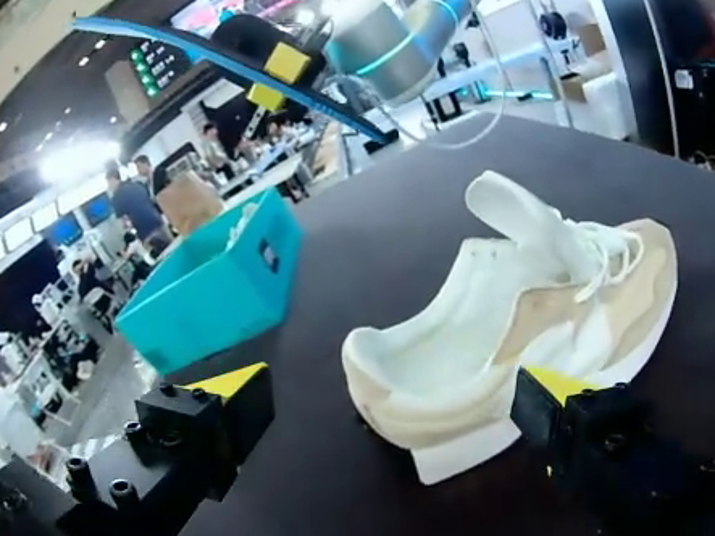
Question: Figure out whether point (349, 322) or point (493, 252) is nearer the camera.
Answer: Point (493, 252).

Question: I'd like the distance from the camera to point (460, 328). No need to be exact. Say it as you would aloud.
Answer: Twenty-five centimetres.

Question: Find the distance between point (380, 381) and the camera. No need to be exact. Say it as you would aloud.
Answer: Eighteen centimetres.

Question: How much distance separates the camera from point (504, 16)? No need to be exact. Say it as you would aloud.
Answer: Three hundred twenty-nine centimetres.

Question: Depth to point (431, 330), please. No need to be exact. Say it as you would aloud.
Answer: Twenty-four centimetres.

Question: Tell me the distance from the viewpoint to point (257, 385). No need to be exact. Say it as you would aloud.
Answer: Ten centimetres.

